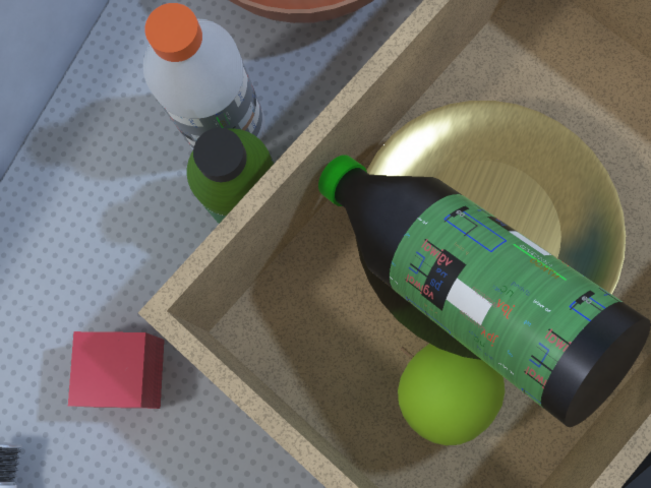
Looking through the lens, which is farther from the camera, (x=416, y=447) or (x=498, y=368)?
(x=416, y=447)

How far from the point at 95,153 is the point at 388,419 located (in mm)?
290

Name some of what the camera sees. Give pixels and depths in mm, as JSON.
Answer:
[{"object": "bottle", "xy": [226, 168], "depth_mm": 507}, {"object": "block", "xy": [116, 370], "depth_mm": 559}]

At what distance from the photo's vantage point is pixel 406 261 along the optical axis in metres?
0.47

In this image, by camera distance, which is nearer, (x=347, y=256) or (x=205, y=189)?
(x=205, y=189)

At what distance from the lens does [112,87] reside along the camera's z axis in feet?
2.14

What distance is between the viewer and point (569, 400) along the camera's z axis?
0.42m

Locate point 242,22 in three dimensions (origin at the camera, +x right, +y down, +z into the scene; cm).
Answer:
(-6.3, -16.8, 65.5)

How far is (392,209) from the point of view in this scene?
0.48 meters

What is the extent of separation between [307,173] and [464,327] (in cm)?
14.2

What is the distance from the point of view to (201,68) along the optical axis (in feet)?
1.66

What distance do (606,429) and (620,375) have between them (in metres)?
0.08

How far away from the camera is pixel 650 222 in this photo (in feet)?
1.96

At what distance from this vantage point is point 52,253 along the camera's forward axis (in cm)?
62.9

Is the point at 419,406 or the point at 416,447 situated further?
the point at 416,447

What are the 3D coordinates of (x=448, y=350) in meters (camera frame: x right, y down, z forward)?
(0.075, 0.065, 0.529)

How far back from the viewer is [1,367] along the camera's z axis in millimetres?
614

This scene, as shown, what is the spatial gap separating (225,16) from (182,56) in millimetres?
184
